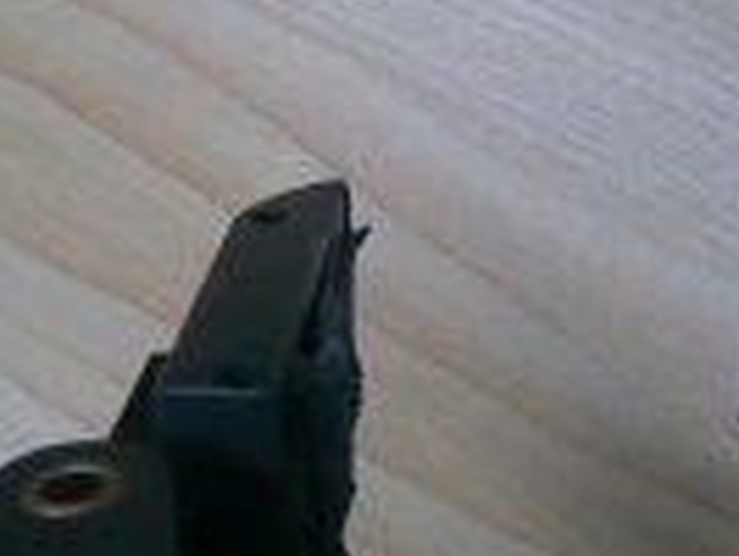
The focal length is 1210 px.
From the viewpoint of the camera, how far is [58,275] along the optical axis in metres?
0.158

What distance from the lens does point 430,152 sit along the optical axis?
152mm

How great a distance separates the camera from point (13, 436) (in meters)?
0.152

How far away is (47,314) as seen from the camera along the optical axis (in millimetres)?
157

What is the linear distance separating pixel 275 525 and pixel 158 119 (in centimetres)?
9.8

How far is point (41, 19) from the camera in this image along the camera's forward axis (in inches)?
6.79

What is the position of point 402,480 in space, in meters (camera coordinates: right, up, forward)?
(0.004, -0.023, 0.139)

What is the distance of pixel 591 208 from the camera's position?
14.4 cm

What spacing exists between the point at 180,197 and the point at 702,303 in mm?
67

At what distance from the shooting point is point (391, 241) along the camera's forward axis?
0.488 feet

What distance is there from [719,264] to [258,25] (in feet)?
0.228

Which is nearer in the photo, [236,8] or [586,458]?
[586,458]

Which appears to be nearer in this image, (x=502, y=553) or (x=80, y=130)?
(x=502, y=553)

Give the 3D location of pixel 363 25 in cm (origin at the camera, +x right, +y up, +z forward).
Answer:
(-0.1, 3.4, 16.0)

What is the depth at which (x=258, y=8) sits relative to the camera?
0.165m

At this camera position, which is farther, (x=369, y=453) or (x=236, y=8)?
(x=236, y=8)

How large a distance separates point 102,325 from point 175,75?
35mm

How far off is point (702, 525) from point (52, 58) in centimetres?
10.6

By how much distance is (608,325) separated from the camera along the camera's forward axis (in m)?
0.139

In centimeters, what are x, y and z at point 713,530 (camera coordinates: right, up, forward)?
(3.7, -2.7, 13.0)

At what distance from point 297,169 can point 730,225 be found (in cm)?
5.4
